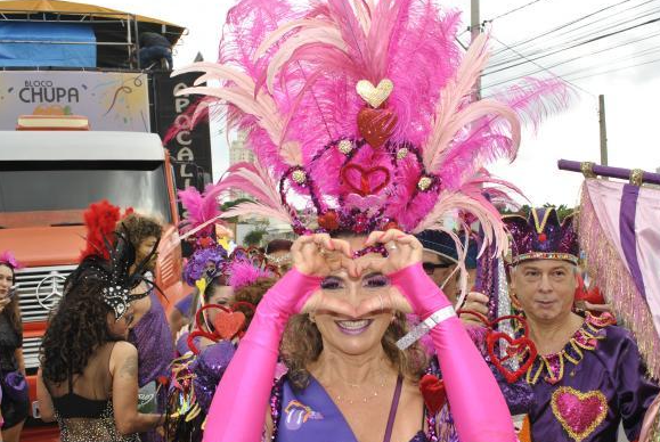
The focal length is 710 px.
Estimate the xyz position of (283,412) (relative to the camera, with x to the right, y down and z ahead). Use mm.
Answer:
(-151, 620, 2293)

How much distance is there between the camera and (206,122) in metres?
8.26

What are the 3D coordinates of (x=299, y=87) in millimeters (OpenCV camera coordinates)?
(-102, -443, 2378)

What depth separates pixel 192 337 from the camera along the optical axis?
11.4 feet

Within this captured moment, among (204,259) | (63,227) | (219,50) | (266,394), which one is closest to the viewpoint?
(266,394)

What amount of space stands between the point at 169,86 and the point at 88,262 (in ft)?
15.5

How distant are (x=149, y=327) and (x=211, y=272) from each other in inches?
22.4

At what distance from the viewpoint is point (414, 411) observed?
89.5 inches

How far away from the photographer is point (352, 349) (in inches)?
86.4

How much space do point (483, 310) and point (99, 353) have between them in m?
1.94

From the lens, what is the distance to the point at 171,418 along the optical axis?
9.26 ft

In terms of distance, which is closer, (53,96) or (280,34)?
(280,34)

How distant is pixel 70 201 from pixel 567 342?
5326 millimetres

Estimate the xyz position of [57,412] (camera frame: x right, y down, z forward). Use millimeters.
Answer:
(-1304, 919, 3402)

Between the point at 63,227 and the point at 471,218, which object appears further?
the point at 63,227

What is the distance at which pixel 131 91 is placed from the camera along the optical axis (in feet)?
26.3

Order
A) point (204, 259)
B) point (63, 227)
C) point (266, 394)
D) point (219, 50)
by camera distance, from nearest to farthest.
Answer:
point (266, 394) < point (219, 50) < point (204, 259) < point (63, 227)

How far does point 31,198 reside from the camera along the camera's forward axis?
22.7 ft

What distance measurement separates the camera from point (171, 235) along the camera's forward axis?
2732 millimetres

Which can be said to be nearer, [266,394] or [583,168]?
[266,394]

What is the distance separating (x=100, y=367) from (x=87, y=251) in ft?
2.47

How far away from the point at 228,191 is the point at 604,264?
1.41 m

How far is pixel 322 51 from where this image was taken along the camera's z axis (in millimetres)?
2212
